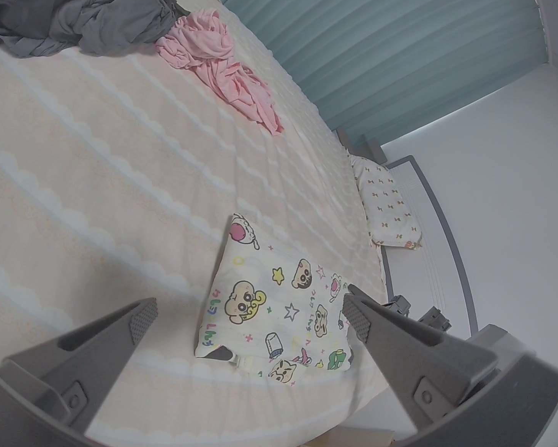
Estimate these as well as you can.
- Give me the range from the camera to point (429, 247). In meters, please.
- 1.061 meters
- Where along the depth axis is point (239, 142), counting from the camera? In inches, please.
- 13.6 inches
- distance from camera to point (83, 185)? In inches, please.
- 4.9 inches
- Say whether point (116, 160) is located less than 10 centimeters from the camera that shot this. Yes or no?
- no
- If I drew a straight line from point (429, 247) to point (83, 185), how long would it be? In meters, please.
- 1.441 meters
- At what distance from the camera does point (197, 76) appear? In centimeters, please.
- 30.3 centimeters
